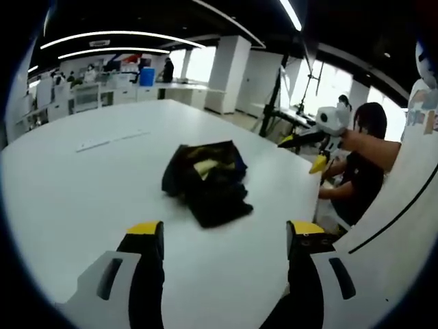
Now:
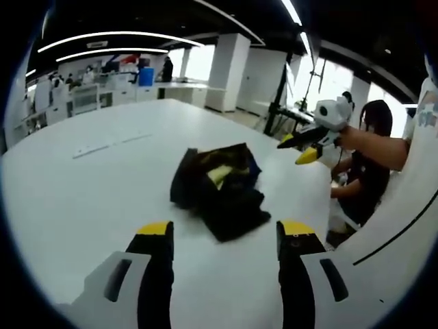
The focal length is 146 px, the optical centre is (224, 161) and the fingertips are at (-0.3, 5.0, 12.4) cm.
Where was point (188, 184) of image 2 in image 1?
[177, 175]
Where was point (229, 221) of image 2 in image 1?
[213, 209]
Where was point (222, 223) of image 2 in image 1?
[206, 212]
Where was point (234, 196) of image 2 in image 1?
[219, 188]
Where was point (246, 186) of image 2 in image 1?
[232, 181]
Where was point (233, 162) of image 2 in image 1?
[218, 156]
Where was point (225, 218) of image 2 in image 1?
[209, 207]
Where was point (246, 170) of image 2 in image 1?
[231, 165]
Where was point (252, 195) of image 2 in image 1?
[237, 189]
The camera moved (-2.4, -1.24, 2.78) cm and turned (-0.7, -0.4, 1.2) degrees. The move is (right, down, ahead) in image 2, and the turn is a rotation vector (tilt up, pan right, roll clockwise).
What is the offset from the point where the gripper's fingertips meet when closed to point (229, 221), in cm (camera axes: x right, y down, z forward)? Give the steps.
Match in image 1: (213, 209)
Lens distortion: too large to triangulate
Depth ≈ 21.3 cm
Right of the camera ≈ 0.8 cm
Down from the camera ≈ 9.3 cm
Offset = (right, down, depth) − fingertips = (0.8, 9.3, 21.3) − (-0.3, 5.0, 12.4) = (1.1, 4.3, 8.9) cm
Is that point where the fingertips would close? no
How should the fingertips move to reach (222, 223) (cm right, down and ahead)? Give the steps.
Match in image 1: (206, 212)
Lens distortion: small
Corrected for the turn = (206, 212) rotated by (0.7, 0.4, -1.2) degrees = (208, 210)
Shift in x = 208 − 222 = -14 px
Pixels from centre = 208 − 224 = -16 px
Depth = (focal length × move right − pixels from centre × move ahead) / shift = (146 × (-2.4) − (-16) × 2.78) / (-14) = (-350.4 − (-44.48)) / (-14) = -305.92 / (-14) = 21.9 cm
Right of the camera ≈ -0.4 cm
Down from the camera ≈ 10.0 cm
Offset = (right, down, depth) − fingertips = (-0.4, 10.0, 21.9) − (-0.3, 5.0, 12.4) = (-0.1, 5.0, 9.5) cm
Is that point where the fingertips would close? no
